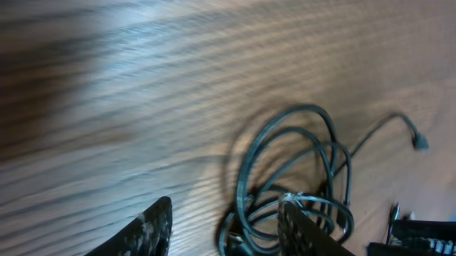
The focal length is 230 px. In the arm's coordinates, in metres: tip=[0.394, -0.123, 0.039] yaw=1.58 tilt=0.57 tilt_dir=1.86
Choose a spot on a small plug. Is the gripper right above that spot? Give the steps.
Small plug: at (418, 141)
Where the gripper would land: (183, 164)
Offset right in the image ~ 0.352 m
Offset up in the image ~ -0.054 m (measured parallel to the ground, though from here the point appears above the landing spot)
Image right, in the arm's axes = (cos(yaw), sin(yaw)) = (cos(1.58), sin(1.58)) = (-0.009, 1.000)
Image up, in the arm's axes = (-sin(yaw), cos(yaw)) = (-1.000, -0.009)
Move = offset right * image right + offset up * image up = 0.352 * (-0.009, 1.000) + (-0.054) * (-1.000, -0.009) = (0.051, 0.352) m
Goal = tip + move = (0.394, -0.123) + (0.051, 0.352) = (0.445, 0.229) m
Distance to move = sqrt(0.051**2 + 0.352**2) = 0.356 m
Lined up (within 0.02 m)? 0.356 >= 0.02, so no
